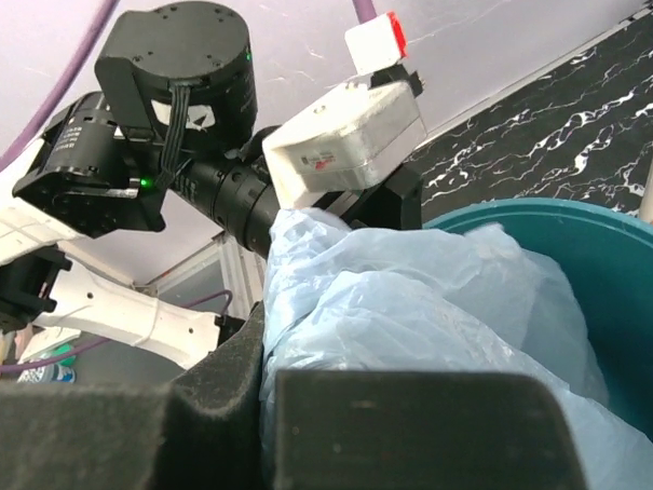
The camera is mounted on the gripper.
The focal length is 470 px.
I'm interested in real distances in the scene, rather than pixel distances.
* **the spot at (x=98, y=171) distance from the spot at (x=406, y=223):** 17.2 cm
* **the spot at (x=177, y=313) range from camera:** 54.1 cm
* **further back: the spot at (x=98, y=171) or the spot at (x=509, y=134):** the spot at (x=509, y=134)
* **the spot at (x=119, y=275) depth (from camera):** 88.4 cm
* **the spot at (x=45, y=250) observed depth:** 44.7 cm
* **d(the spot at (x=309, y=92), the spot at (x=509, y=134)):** 30.7 cm
